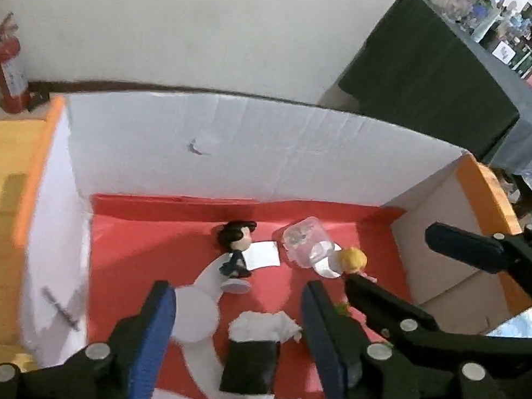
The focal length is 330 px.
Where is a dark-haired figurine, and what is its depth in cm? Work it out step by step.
Pixel: (235, 238)
Edges: (235, 278), (237, 220)
Span in the image = √((237 - 235)² + (278 - 220)²) = 58 px
Physical span ≈ 4.0 cm
Depth = focal length × physical span / span in the image = 330 × 4.0 / 58 = 22.8 cm
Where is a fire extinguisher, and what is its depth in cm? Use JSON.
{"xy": [6, 63], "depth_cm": 89.3}
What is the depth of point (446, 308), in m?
0.223
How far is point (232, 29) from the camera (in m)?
1.077
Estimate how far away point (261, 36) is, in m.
1.112
